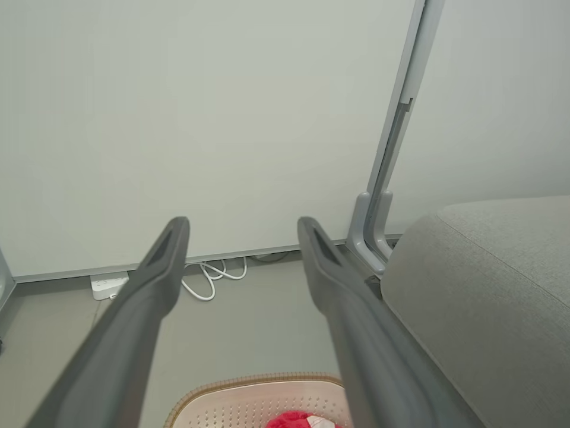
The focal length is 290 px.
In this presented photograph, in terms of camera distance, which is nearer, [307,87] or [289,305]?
[307,87]

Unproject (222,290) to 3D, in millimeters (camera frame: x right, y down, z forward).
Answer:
(-173, 213, 800)

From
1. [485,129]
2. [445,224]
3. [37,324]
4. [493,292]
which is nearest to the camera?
[493,292]

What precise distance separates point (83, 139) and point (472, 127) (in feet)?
3.363

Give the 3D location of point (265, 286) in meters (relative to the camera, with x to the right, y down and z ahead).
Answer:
(-0.057, 0.206, 0.837)

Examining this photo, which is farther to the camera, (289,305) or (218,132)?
(289,305)

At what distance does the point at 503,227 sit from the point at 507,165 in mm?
658

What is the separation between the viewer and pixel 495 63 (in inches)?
31.50

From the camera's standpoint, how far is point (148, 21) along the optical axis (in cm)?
49.5

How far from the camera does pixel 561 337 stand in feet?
1.233

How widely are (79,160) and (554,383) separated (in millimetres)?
851

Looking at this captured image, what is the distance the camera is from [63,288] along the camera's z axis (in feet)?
2.387

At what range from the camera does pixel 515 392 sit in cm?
41.6

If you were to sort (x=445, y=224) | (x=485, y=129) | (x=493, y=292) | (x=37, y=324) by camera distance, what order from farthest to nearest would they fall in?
(x=485, y=129) → (x=37, y=324) → (x=445, y=224) → (x=493, y=292)

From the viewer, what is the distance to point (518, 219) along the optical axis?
1.765 ft

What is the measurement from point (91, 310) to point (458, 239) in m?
0.823

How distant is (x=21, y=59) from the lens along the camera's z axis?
451 millimetres

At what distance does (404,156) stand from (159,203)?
26.85 inches

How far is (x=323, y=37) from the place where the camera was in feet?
2.026

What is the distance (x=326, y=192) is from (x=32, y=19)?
0.733 m

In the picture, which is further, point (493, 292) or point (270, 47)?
point (270, 47)

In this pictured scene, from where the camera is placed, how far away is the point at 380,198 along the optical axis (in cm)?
90.6

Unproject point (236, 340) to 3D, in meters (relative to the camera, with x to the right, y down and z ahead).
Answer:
(-0.112, 0.294, 0.674)
